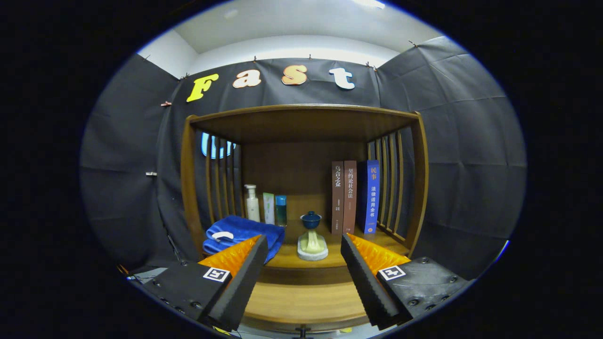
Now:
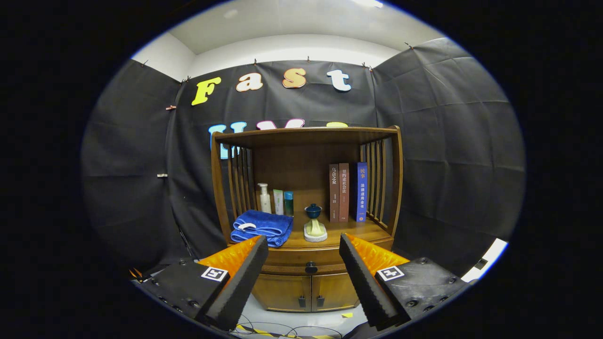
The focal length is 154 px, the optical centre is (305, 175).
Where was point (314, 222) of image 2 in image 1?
[312, 234]
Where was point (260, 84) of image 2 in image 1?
[258, 81]
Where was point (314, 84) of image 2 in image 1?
[316, 82]
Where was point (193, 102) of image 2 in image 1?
[188, 99]
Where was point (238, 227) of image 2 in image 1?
[212, 235]
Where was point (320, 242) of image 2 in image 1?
[318, 261]
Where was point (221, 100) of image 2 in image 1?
[217, 96]
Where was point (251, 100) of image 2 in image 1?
[247, 96]
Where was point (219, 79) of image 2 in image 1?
[217, 76]
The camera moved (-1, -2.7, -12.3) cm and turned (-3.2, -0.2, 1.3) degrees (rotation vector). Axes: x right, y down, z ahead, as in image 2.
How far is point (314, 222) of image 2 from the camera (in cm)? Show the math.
Match in image 1: (312, 234)
Lens distortion: too large to triangulate
Estimated depth ≈ 48.6 cm
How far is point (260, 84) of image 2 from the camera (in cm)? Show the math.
Match in image 1: (258, 81)
Lens distortion: too large to triangulate
Estimated depth ≈ 101.5 cm
